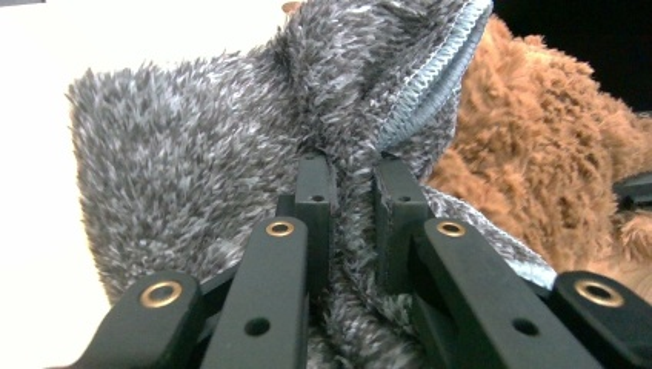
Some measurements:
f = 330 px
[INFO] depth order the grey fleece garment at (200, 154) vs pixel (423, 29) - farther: grey fleece garment at (200, 154)
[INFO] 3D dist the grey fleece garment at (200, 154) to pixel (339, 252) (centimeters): 6.9
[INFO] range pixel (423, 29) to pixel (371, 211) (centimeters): 6.0
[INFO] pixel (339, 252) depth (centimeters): 10.0
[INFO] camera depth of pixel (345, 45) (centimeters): 11.0
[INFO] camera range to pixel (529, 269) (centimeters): 8.2
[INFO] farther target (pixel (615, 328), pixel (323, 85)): pixel (323, 85)
